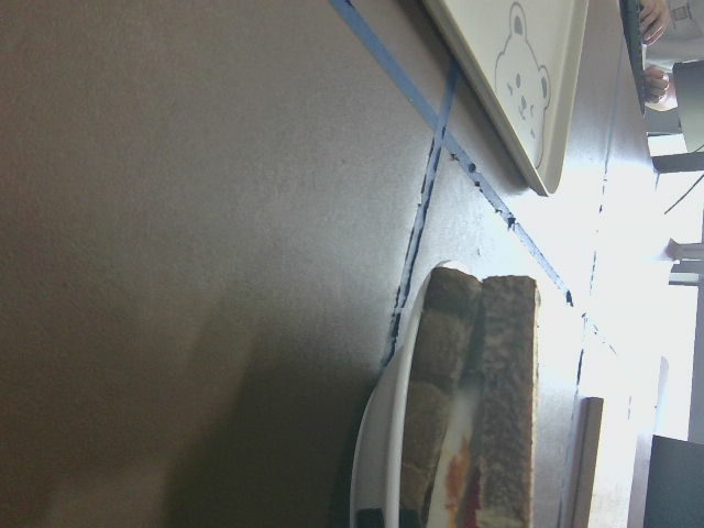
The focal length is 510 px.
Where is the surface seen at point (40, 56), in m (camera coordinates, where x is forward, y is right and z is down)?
(0.118, -0.073, -0.049)

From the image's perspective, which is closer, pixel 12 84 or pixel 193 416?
pixel 12 84

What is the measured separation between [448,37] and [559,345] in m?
0.33

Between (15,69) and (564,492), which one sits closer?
(15,69)

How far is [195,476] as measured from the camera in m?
0.16

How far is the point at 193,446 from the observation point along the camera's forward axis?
0.517 feet

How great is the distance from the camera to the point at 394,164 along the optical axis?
0.792ft

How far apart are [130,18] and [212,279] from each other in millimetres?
76

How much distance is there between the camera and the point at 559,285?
474 millimetres

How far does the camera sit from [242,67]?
166 millimetres

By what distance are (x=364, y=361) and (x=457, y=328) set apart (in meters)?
0.06

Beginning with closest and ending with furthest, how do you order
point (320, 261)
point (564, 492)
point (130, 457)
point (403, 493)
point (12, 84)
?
1. point (12, 84)
2. point (130, 457)
3. point (403, 493)
4. point (320, 261)
5. point (564, 492)

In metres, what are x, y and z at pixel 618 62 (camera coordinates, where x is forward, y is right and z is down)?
(0.655, 0.342, -0.263)

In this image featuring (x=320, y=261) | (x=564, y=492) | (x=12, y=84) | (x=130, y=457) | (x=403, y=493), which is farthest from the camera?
(x=564, y=492)

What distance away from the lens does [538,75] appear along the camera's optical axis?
400 mm

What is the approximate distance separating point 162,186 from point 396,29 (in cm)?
14.7

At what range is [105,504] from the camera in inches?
5.35

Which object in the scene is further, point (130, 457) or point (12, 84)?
point (130, 457)

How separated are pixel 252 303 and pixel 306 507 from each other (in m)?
0.09

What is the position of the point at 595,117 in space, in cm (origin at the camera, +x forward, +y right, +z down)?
(56.1, 26.7, -16.4)

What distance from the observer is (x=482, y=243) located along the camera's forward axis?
0.33 m

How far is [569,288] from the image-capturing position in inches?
19.79

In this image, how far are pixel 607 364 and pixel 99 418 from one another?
67.8 centimetres
